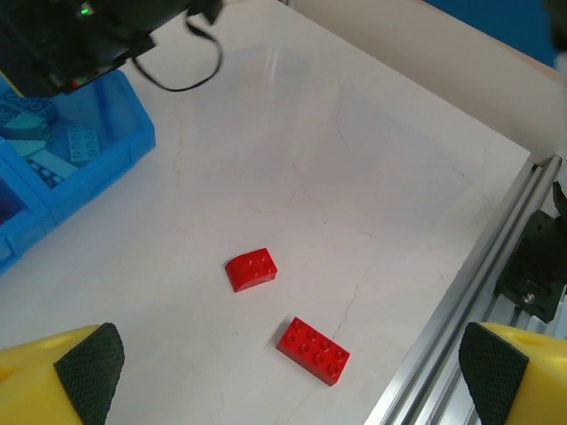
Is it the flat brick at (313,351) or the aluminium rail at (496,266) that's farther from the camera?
The aluminium rail.
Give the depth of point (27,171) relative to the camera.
~30.8 cm.
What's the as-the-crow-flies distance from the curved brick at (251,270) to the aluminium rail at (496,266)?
~33.9 cm.
